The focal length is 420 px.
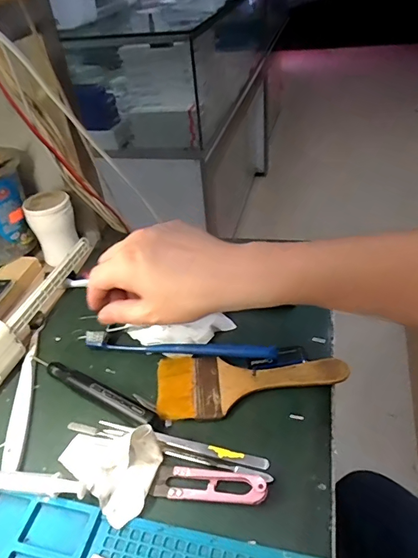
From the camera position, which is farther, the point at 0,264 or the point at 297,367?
the point at 0,264

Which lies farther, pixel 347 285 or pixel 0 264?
pixel 0 264

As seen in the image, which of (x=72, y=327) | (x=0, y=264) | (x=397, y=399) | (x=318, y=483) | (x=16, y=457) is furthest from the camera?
(x=397, y=399)

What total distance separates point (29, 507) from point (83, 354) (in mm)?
144

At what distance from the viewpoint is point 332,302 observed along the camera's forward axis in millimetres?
314

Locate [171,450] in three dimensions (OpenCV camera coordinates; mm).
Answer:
(-29, 132, 323)

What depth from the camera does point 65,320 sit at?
462mm

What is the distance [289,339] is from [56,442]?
22.7 centimetres

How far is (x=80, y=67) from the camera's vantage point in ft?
5.80

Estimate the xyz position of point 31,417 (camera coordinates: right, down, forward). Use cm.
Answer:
(-15.2, 11.9, 36.1)

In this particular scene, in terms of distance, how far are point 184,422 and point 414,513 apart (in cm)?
40.3

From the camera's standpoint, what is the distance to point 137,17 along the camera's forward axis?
1.35 m

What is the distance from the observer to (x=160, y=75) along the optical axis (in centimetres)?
105.7

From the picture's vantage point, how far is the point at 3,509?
0.988 ft

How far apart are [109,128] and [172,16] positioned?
35.33 inches

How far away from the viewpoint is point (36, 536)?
285mm

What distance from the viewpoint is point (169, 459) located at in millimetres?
320

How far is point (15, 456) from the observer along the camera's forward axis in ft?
1.08

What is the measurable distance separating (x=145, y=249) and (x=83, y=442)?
165 millimetres

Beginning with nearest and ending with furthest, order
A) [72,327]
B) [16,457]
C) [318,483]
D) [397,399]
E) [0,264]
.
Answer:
[318,483] < [16,457] < [72,327] < [0,264] < [397,399]

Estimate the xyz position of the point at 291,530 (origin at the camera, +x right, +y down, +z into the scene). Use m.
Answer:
(0.054, 0.165, 0.274)

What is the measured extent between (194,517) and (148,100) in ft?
3.57

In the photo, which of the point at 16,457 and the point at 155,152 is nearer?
the point at 16,457
